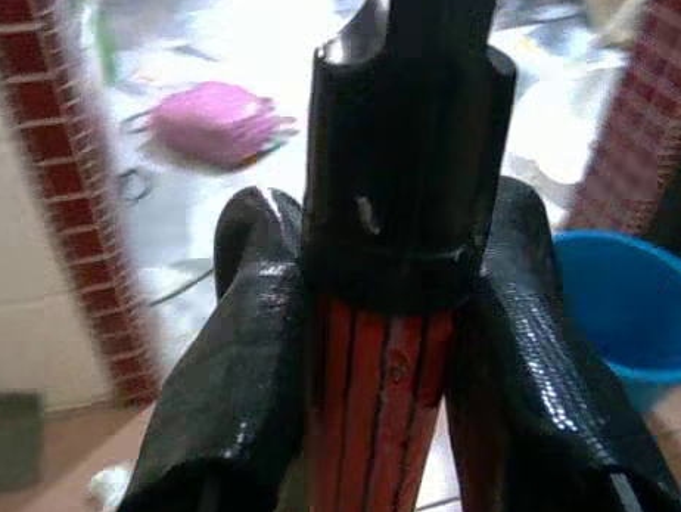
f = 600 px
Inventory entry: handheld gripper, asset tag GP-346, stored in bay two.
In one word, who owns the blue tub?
Unknown
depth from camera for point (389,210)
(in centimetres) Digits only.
6.5
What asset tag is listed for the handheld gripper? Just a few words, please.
Asset tag GP-346
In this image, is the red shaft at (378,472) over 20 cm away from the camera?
No.
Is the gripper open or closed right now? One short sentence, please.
The gripper looks open, with its two black fingers spread apart.
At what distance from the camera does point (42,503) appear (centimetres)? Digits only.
84.9
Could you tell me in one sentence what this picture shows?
A black gripper with a red, dark-striped part below it is seen from above, with a pink object on a pale, cluttered surface ahead, a blue tub on the right and red tiled edges on both sides.
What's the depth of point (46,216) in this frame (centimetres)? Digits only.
69.8
